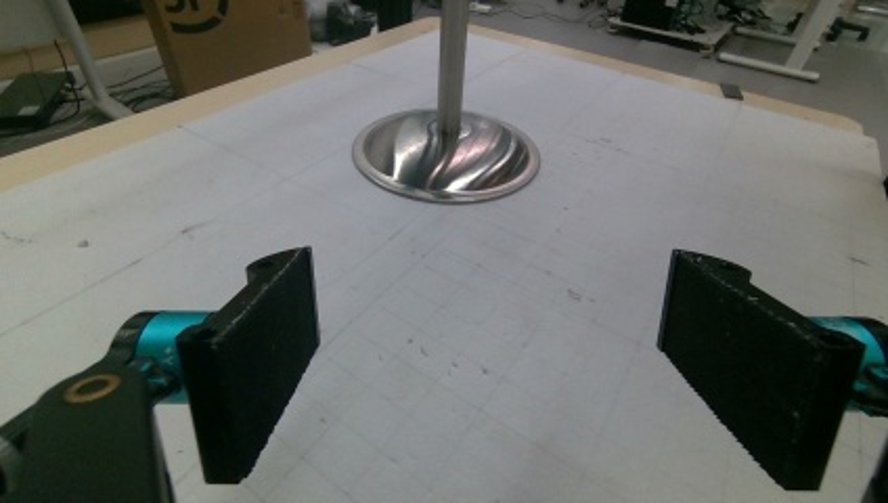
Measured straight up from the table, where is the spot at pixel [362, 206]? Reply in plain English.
Its height is 0 mm.
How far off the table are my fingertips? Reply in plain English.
The drop is 104 mm.
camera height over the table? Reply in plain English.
It's 184 mm up.
